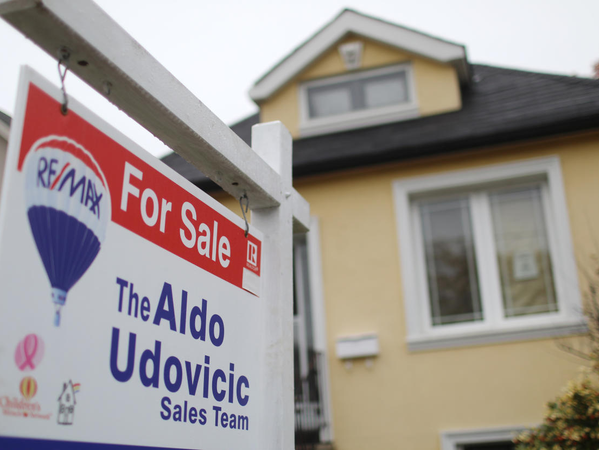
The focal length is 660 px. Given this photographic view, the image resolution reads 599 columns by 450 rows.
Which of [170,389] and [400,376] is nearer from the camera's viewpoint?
[170,389]

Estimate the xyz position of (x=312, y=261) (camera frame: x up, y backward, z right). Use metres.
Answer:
(-0.47, -8.45, 0.16)

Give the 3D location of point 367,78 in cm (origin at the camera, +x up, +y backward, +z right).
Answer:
(220, -997, 102)

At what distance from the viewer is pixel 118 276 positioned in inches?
73.8

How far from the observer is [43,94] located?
1.69m

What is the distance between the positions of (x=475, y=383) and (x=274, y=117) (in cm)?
496

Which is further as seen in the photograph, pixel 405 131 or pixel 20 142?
pixel 405 131

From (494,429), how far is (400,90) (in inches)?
195

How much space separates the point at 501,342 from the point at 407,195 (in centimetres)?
213

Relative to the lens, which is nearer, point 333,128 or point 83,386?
point 83,386

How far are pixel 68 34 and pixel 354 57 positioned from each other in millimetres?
8529

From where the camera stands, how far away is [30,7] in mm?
1703

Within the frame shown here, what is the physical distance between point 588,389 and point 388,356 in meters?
2.41

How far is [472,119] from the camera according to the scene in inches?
341

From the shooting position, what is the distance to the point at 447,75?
9503 millimetres

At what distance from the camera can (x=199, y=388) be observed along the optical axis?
220 centimetres

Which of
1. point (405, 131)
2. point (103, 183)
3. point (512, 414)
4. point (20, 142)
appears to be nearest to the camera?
point (20, 142)

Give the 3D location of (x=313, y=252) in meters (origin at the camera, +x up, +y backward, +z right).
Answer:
(-0.35, -8.48, 0.18)

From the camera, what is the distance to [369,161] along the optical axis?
8.54m

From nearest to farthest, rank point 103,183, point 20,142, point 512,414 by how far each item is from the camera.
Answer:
point 20,142 < point 103,183 < point 512,414

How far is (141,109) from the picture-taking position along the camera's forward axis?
2.23m

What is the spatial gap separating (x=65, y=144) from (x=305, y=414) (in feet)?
20.5

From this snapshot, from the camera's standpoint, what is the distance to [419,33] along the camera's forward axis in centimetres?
968
